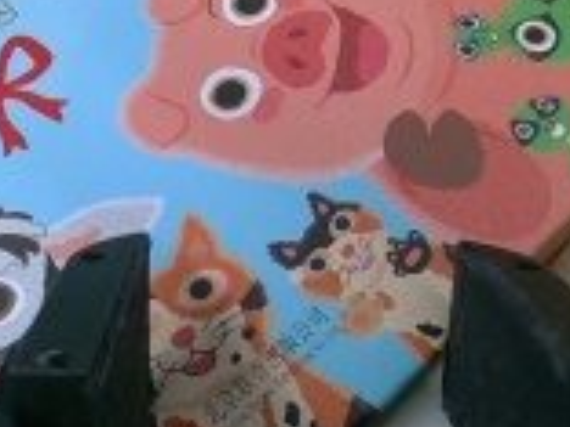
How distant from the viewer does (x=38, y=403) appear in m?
0.062

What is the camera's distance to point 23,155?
109mm

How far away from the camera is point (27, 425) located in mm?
63

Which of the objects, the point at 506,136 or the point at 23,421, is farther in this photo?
the point at 506,136

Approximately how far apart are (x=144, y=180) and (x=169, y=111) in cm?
1.2

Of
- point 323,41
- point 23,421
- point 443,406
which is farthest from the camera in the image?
point 323,41

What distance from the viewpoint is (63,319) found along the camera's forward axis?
0.234 feet

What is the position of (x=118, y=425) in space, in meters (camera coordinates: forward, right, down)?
(0.072, -0.015, 0.020)

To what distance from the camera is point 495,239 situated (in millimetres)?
99

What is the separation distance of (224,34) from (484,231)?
0.047m

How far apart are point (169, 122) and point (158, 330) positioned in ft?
0.100

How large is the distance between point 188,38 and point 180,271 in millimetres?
38

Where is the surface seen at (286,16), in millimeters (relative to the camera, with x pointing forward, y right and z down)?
(118, 0, -29)

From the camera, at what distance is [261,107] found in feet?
0.357

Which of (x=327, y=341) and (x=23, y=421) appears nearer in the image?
(x=23, y=421)

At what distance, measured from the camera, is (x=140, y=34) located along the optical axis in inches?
4.72

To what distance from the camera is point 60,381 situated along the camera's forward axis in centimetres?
6.2

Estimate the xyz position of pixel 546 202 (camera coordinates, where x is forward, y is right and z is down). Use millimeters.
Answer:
(101, 32, -1)

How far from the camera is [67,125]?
11.1cm

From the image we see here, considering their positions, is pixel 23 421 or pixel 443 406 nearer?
pixel 23 421

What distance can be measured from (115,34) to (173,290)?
0.148 feet

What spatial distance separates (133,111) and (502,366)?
0.201 ft

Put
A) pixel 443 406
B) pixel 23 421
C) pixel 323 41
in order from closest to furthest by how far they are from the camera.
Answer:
pixel 23 421
pixel 443 406
pixel 323 41
